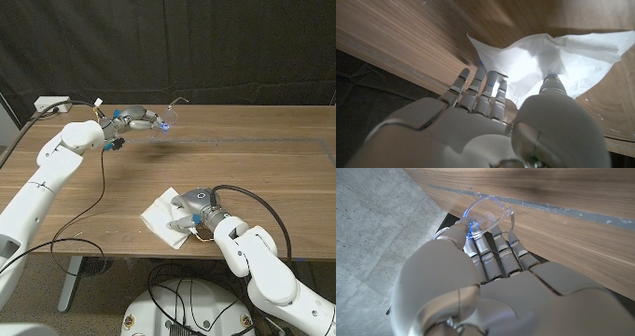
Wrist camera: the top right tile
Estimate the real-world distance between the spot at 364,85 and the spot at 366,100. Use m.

0.064 m.

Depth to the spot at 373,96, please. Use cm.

49.6 cm.

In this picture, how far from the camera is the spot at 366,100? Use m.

0.481 m.

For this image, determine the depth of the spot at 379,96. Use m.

0.507 m.

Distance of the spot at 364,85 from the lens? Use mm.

486 mm.

